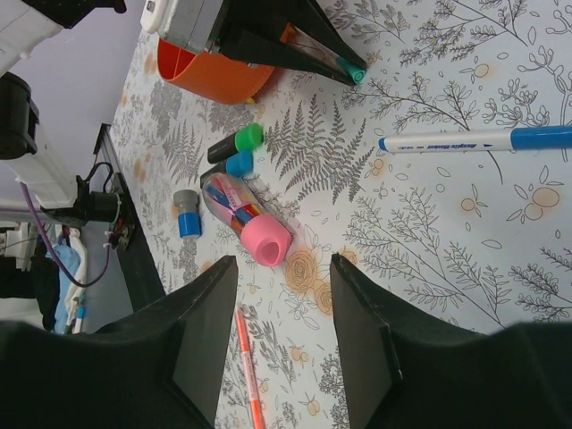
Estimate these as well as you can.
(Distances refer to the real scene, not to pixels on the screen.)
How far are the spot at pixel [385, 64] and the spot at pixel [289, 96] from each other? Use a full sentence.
The Euclidean distance from the spot at pixel [385, 64] to the spot at pixel [289, 96] measures 11.8 centimetres.
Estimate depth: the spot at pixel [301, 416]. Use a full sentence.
The spot at pixel [301, 416] appears at a camera distance of 31.9 centimetres.
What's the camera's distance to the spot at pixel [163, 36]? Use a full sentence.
Looking through the camera, the spot at pixel [163, 36] is about 18.8 centimetres away.
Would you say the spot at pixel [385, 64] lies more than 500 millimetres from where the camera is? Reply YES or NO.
NO.
